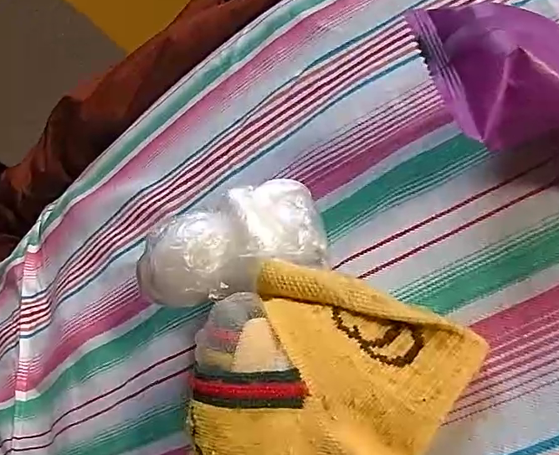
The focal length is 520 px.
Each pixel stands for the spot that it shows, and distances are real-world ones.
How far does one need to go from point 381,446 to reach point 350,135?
122 millimetres

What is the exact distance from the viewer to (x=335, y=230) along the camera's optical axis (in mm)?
183

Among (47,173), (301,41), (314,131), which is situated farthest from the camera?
(47,173)

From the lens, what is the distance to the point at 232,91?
0.265m

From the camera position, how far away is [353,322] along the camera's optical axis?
12.6cm

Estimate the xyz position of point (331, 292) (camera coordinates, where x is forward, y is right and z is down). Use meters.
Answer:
(0.129, 0.013, 0.017)

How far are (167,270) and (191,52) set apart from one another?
0.644 ft

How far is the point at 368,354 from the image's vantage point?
0.121 meters

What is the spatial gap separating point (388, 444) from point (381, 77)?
0.143m

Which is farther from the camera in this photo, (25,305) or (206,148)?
(25,305)

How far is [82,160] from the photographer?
0.362 m

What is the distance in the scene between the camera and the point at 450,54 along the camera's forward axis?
0.438 feet

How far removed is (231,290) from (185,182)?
99mm

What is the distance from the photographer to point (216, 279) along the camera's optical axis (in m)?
0.171

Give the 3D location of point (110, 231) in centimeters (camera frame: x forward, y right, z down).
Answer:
(28.7, -9.8, 0.0)

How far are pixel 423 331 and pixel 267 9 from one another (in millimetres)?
240

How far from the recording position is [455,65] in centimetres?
13.1

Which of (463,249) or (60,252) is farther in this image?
(60,252)

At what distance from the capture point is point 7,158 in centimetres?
96.4

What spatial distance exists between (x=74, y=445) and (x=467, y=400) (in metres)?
0.204

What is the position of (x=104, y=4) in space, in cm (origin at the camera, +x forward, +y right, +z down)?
(74.9, -29.0, -36.7)

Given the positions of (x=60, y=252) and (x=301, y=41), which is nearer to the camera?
(x=301, y=41)

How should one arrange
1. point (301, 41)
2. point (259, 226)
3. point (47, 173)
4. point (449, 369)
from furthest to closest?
point (47, 173), point (301, 41), point (259, 226), point (449, 369)
